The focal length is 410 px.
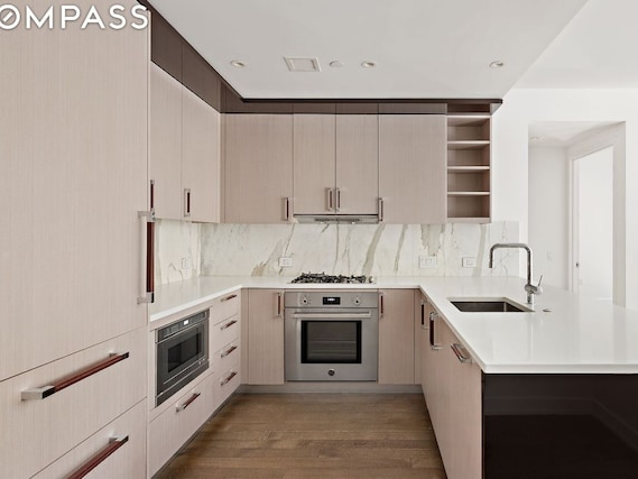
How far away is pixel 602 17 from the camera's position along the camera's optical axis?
2634 mm

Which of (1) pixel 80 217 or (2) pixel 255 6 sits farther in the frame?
(2) pixel 255 6

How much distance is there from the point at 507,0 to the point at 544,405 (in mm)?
1857

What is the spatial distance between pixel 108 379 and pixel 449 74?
2.79 meters

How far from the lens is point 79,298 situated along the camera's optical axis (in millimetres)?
1294

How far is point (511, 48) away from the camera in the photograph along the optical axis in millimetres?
2537

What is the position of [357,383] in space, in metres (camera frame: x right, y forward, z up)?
(0.31, 3.37, -1.17)

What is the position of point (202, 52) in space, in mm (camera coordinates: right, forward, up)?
(-733, 2613, 1178)

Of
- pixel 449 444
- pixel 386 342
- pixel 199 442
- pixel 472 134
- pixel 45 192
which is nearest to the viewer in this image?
pixel 45 192

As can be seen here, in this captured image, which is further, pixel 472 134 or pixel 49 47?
pixel 472 134

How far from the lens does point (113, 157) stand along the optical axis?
1.47 meters

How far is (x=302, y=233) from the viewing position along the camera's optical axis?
3.98 metres

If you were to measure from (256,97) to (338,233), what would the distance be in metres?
1.43

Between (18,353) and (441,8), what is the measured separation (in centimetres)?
227

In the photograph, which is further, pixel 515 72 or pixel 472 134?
pixel 472 134

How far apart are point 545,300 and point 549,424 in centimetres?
120

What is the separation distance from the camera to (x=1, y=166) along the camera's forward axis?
1.02 metres

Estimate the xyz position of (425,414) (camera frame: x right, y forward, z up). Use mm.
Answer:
(766, 2973, -1257)

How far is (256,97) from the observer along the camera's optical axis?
3.45 meters

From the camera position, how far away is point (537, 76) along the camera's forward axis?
11.7ft

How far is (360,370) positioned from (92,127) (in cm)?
267

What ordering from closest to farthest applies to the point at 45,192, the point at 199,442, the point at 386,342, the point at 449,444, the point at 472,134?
1. the point at 45,192
2. the point at 449,444
3. the point at 199,442
4. the point at 386,342
5. the point at 472,134

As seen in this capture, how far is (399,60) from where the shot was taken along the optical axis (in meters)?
2.71
